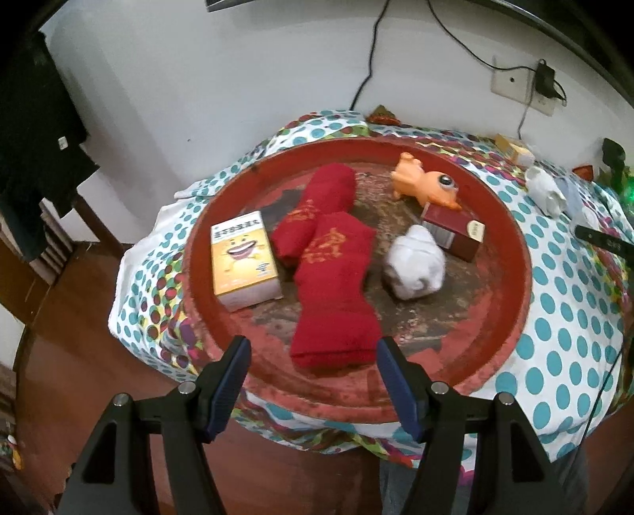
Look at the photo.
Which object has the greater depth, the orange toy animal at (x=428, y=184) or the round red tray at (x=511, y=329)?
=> the orange toy animal
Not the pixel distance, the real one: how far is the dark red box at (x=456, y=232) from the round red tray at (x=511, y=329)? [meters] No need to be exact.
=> approx. 0.10 m
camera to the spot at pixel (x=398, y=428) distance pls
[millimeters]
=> approx. 131 mm
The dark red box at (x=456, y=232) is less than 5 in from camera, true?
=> no
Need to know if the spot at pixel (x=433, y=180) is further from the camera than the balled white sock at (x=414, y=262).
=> yes
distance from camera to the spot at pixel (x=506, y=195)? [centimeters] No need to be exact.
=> approx. 25 cm
